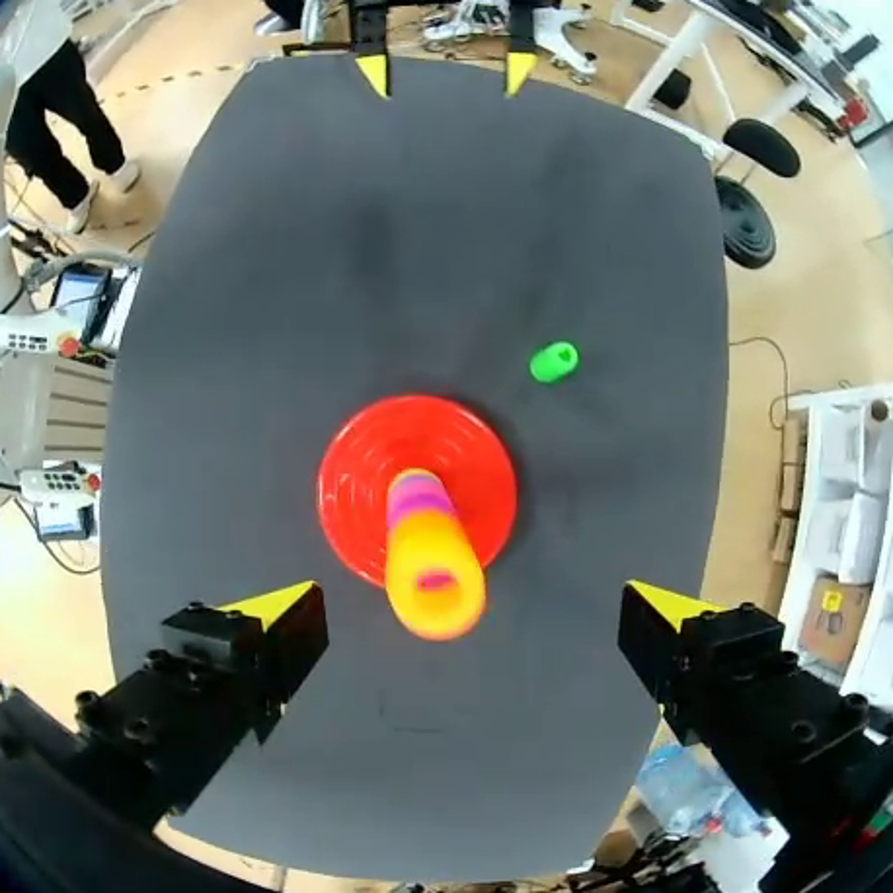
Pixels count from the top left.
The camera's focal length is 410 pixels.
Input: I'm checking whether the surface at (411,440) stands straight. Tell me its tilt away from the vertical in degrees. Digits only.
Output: 87
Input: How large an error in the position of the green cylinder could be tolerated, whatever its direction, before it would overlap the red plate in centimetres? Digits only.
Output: 7
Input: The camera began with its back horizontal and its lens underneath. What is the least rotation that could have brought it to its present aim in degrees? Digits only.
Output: 4
